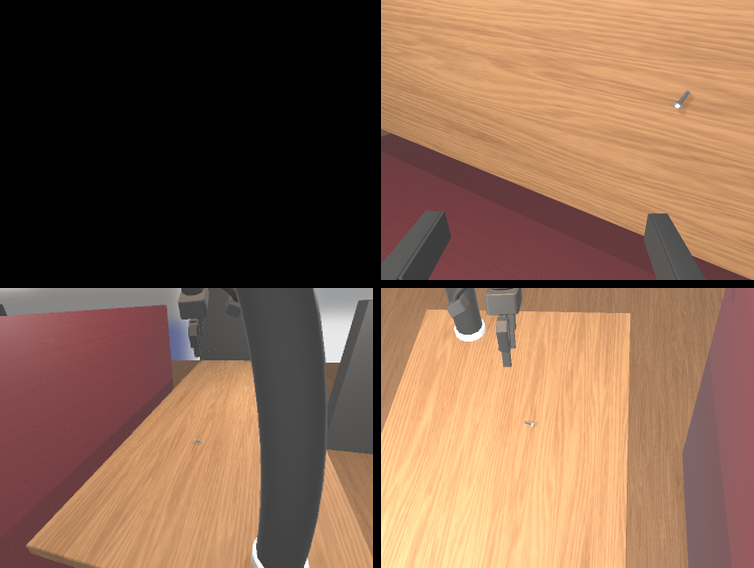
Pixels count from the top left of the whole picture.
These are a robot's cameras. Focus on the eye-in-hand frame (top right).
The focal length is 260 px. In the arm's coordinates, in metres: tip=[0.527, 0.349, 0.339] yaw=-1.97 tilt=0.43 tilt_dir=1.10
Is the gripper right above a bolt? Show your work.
Bolt: pixel (681, 100)
Going straight down, the gripper lands at: (651, 91)
Gap right in the image ~ 0.041 m
Gap up in the image ~ -0.005 m
Image right, in the arm's axes = (cos(yaw), sin(yaw)) = (cos(-1.97), sin(-1.97)) = (-0.389, -0.921)
Image up, in the arm's axes = (-sin(yaw), cos(yaw)) = (0.921, -0.389)
Move = gap right * image right + gap up * image up = 0.041 * (-0.389, -0.921) + (-0.005) * (0.921, -0.389) = (-0.021, -0.036) m
Target = tip + move = (0.527, 0.349) + (-0.021, -0.036) = (0.506, 0.313) m
Distance to move = sqrt((-0.021)**2 + (-0.036)**2) = 0.042 m
Lined up (within 0.02 m)? 0.042 >= 0.02, so no
